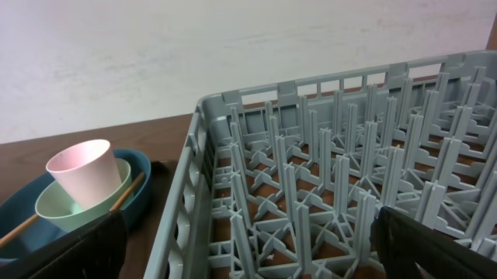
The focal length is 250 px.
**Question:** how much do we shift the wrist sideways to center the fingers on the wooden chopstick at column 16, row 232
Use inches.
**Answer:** left: 10.5 inches

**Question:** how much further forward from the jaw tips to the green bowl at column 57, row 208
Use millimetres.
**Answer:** 196 millimetres

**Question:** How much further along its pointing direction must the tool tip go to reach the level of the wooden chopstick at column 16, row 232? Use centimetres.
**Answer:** 14.4 centimetres

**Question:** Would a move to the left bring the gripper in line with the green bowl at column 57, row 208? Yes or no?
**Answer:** yes

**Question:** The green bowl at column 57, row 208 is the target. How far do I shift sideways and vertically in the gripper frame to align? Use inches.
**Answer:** left: 10.2 inches / down: 6.2 inches

